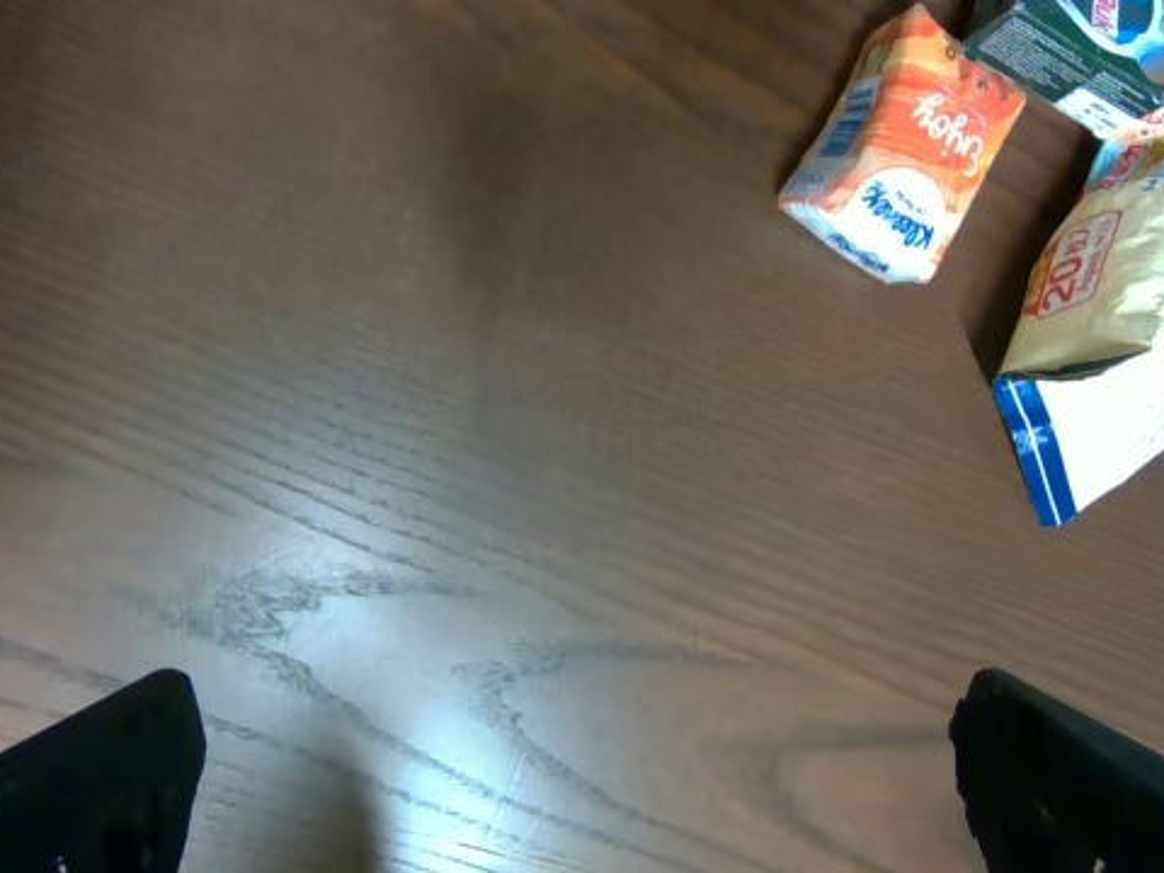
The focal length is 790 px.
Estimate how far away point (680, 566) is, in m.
0.293
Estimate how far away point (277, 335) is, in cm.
26.0
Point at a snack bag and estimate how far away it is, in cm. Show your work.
Location: (881, 190)
Edge pixels: (836, 106), (979, 188)
Span in pixels = √((979 - 836)² + (188 - 106)²) = 165 px
True span ≈ 5.4 cm
Depth = focal length × true span / span in pixels = 790 × 5.4 / 165 = 25.9 cm
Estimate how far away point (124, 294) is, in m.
0.251
